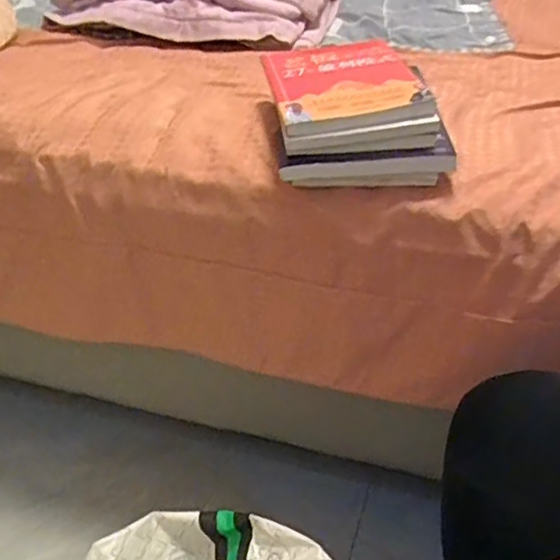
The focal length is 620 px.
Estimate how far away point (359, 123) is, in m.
0.62
